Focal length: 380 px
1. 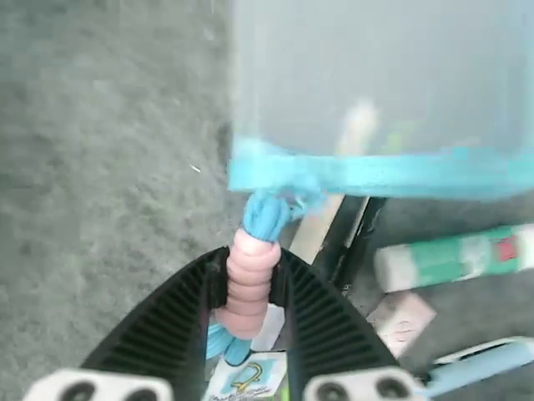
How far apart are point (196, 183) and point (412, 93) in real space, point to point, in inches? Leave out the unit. 3.7
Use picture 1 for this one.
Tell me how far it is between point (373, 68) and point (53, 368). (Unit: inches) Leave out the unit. 7.5
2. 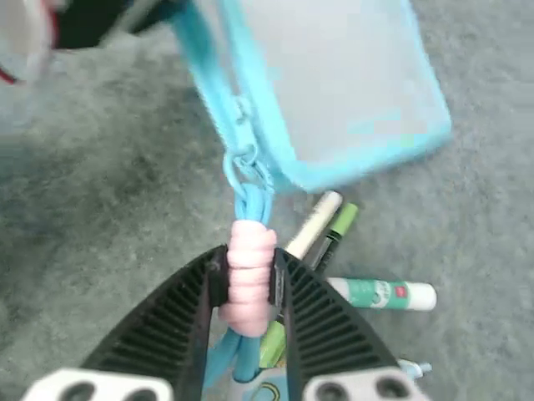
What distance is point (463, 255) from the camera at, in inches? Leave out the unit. 11.9
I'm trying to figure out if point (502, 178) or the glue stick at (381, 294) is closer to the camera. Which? glue stick at (381, 294)
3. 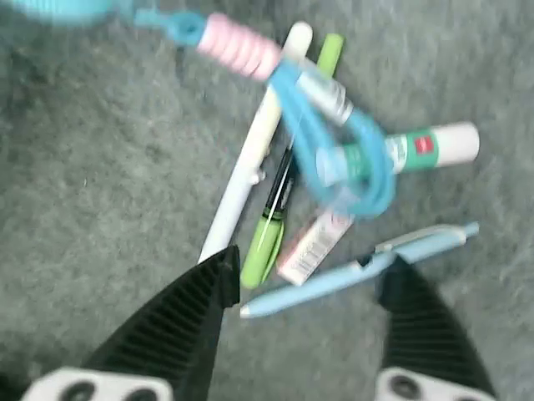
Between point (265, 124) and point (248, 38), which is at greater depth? point (265, 124)
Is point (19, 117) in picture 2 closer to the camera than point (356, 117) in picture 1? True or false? false
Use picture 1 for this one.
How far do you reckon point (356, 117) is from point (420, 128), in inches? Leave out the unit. 1.1
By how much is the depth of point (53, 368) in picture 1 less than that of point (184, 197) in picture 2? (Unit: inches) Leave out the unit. 3.3
